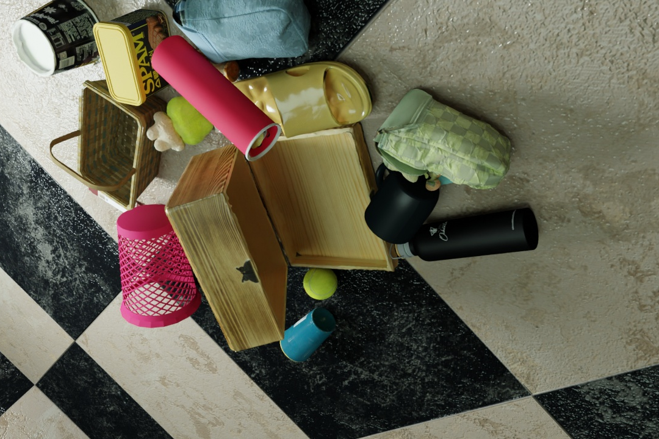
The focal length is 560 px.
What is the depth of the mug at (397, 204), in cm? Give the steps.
Edges: (420, 176), (399, 244)
True size parallel to the image plane ≈ 10.9 cm
Size in the image = √((420 - 399)² + (244 - 176)²) = 71 px
Depth = focal length × true size / size in the image = 560 × 10.9 / 71 = 86.0 cm
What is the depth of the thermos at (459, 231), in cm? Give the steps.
Edges: (396, 245), (538, 227)
True size parallel to the image plane ≈ 22.0 cm
Size in the image = √((538 - 396)² + (245 - 227)²) = 143 px
Depth = focal length × true size / size in the image = 560 × 22.0 / 143 = 86.2 cm
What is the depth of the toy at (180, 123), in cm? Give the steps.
Edges: (195, 109), (156, 149)
True size parallel to the image plane ≈ 10.2 cm
Size in the image = √((195 - 156)² + (149 - 109)²) = 56 px
Depth = focal length × true size / size in the image = 560 × 10.2 / 56 = 102.0 cm
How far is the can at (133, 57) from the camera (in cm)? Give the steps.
Edges: (137, 9), (137, 106)
True size parallel to the image plane ≈ 16.5 cm
Size in the image = 106 - 9 = 97 px
Depth = focal length × true size / size in the image = 560 × 16.5 / 97 = 95.3 cm
